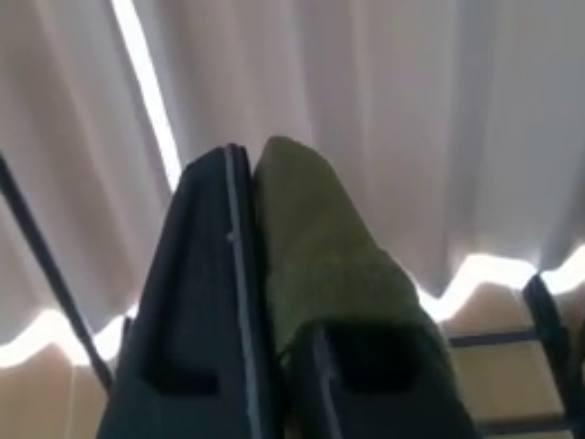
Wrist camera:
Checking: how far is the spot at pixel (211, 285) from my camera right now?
About 90 millimeters
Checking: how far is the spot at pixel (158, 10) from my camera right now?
About 853 millimeters
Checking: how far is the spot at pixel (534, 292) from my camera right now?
About 1357 millimeters
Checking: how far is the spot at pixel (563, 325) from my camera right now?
About 1310 millimeters
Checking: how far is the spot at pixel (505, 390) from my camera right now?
About 1262 millimeters
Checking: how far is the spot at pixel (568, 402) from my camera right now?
About 1226 millimeters
